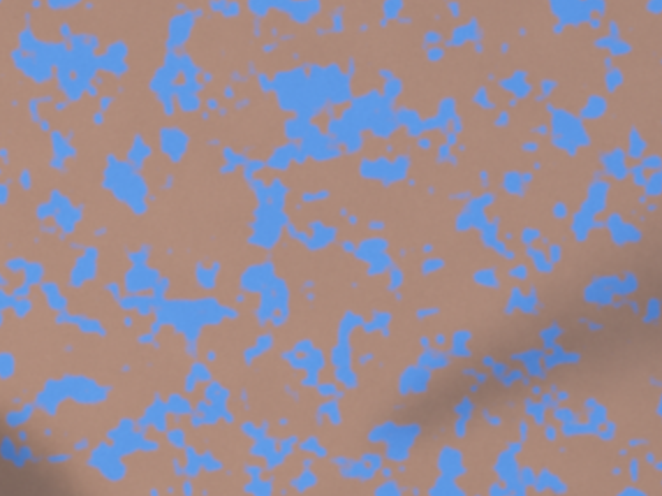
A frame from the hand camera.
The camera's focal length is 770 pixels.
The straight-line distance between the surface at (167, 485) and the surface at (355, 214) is 92 millimetres.
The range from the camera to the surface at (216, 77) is 210 millimetres.
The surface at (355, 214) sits 210 millimetres from the camera.
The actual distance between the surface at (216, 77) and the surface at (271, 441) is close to 101 millimetres.
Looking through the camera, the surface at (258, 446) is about 215 millimetres away.
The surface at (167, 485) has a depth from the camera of 217 millimetres.
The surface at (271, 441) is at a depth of 215 millimetres.
